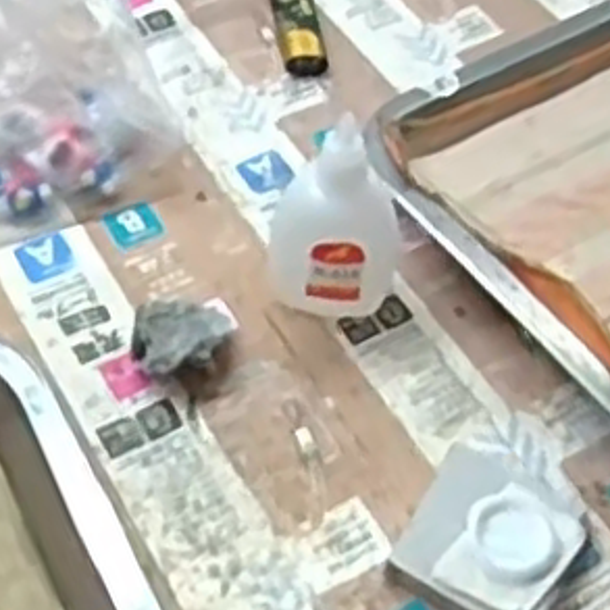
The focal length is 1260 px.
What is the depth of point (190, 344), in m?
0.434
